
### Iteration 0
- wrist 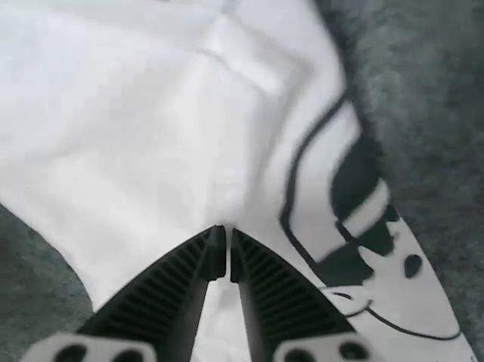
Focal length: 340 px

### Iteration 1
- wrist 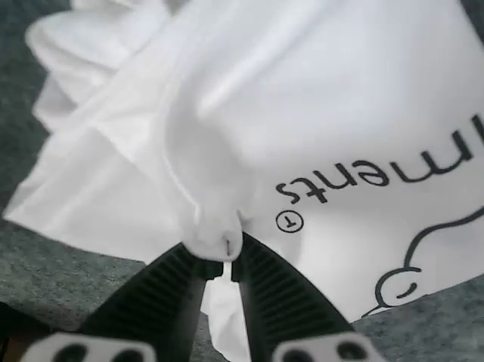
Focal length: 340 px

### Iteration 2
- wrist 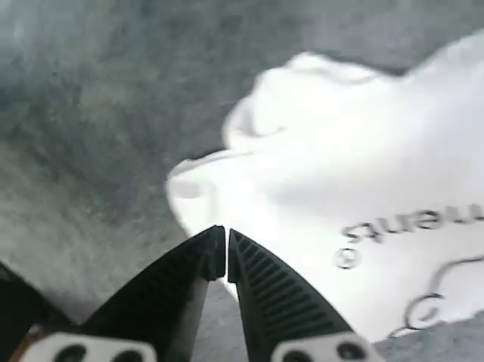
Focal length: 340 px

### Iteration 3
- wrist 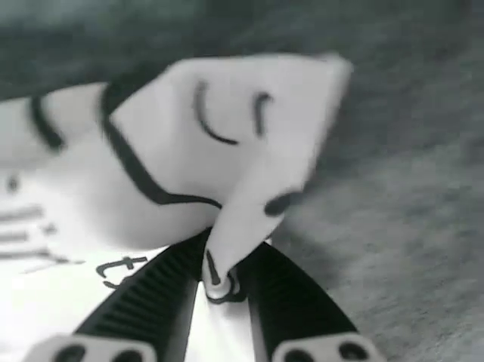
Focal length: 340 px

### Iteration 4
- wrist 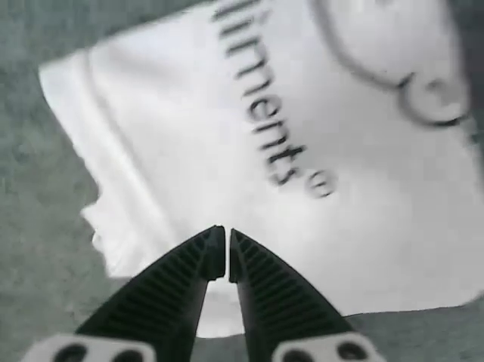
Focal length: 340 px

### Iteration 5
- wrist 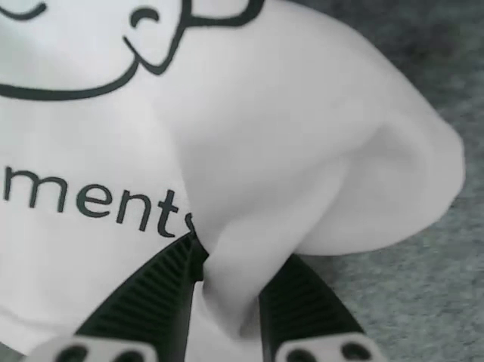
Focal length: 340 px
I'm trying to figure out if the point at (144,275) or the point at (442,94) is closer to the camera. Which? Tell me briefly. The point at (144,275) is the nearer one.
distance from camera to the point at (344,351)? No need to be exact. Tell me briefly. It's 8 cm away.
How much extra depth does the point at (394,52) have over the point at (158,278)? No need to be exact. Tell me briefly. Estimated 2 cm.
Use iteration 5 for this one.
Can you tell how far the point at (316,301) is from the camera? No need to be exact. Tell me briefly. The camera is 9 cm from the point at (316,301).
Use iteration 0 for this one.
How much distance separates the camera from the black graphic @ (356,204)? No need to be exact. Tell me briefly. Maybe 13 cm.
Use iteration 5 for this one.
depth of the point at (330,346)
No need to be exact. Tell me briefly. Close to 8 cm.
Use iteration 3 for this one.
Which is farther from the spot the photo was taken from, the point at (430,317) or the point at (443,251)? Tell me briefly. It's the point at (430,317).
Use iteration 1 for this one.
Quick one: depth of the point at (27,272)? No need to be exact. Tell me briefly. 21 cm from the camera.
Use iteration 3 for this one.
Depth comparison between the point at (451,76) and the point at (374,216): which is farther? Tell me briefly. My answer is the point at (374,216).
